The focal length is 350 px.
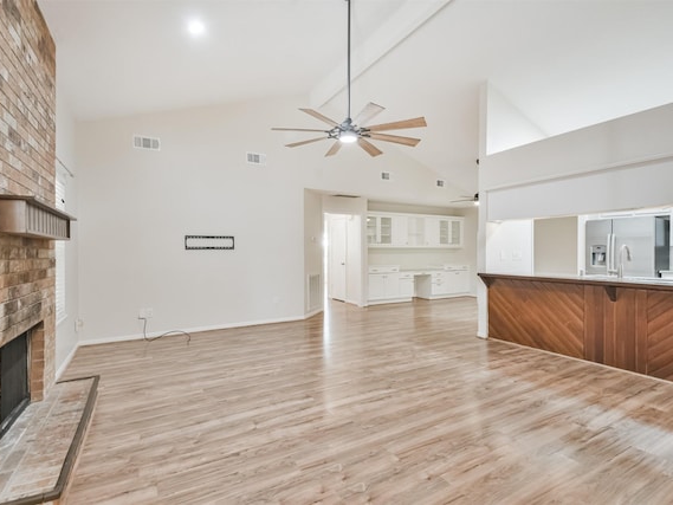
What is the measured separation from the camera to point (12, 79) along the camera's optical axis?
2.10 m

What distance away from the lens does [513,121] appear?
5250 millimetres

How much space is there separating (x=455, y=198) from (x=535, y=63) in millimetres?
4575

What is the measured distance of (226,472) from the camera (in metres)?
2.04

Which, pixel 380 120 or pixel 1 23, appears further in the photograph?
pixel 380 120

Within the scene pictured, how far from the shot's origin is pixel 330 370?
3791 millimetres

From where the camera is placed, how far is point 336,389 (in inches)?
129

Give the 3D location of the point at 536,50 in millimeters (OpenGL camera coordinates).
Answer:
(2397, 2436, -4332)

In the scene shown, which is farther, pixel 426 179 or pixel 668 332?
pixel 426 179

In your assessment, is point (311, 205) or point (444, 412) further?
point (311, 205)

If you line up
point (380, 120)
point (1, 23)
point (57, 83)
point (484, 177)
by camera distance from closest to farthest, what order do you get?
1. point (1, 23)
2. point (57, 83)
3. point (484, 177)
4. point (380, 120)

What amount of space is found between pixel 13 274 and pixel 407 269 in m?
7.91

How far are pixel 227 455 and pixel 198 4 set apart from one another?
3.52 m

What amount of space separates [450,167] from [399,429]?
6.64 m

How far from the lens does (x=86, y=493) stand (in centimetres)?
183

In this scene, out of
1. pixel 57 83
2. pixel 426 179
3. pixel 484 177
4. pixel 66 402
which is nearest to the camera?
pixel 66 402

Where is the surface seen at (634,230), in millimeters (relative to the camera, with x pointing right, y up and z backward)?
(4167, 315, -5100)

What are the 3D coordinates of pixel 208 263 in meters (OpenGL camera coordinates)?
(-2.07, -0.17, -5.58)

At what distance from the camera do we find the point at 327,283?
9.73 meters

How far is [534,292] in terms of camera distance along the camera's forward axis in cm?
467

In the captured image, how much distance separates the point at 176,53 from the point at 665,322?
18.4 ft

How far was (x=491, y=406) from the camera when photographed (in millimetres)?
2945

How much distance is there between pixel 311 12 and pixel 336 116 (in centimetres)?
314
